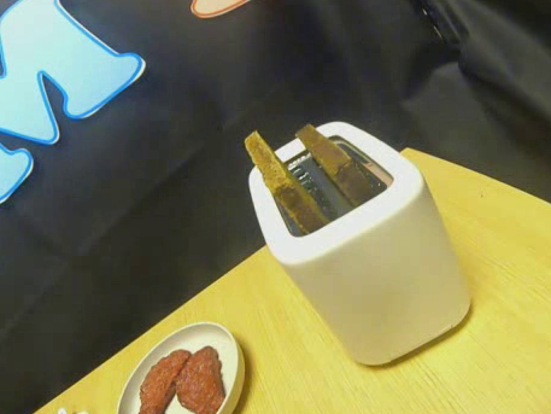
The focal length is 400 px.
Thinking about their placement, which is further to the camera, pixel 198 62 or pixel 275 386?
pixel 198 62

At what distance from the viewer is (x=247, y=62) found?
62.1 centimetres

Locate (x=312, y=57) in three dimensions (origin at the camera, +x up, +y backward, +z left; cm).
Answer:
(31.5, -65.9, -7.0)

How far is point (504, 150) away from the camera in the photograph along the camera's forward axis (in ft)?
2.204

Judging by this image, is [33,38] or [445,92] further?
[445,92]

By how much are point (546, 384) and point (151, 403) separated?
1.360 ft

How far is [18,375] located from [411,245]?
76.1 cm

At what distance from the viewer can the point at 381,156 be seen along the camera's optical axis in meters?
0.279

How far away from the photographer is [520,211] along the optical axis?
35.3 centimetres

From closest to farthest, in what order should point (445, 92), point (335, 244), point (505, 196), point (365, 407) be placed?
point (335, 244) < point (365, 407) < point (505, 196) < point (445, 92)

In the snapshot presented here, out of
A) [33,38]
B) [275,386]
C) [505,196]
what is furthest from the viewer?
[33,38]

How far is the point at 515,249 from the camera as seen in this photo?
319mm

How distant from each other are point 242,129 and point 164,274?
0.309 metres

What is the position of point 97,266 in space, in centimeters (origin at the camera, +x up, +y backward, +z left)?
(-10.2, -59.8, 30.1)

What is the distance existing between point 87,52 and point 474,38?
2.170ft

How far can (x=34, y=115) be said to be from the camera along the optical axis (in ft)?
1.705

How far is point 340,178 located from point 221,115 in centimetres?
42.4

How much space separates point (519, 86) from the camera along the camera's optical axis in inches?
22.05

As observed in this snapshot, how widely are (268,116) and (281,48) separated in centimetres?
14.9

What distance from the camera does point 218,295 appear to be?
1.810 feet

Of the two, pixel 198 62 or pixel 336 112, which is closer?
pixel 198 62

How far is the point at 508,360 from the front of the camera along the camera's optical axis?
23.3 cm

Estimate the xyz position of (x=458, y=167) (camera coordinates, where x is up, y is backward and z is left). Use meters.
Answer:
(0.072, -0.481, -0.244)
